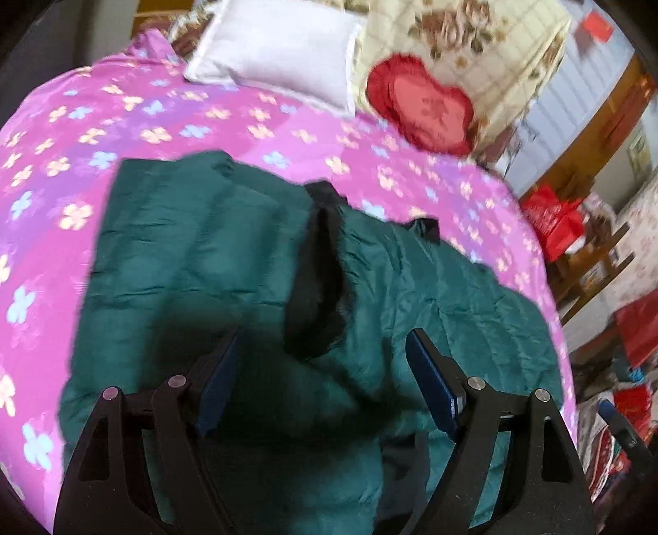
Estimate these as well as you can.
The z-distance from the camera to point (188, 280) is 12.6 cm.
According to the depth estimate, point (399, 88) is 64.9 cm from the camera.
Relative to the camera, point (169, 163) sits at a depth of 15.5 cm.
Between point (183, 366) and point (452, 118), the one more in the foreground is point (183, 366).
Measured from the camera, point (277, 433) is 10.9 cm away.
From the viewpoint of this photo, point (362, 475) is 12.2 cm away.
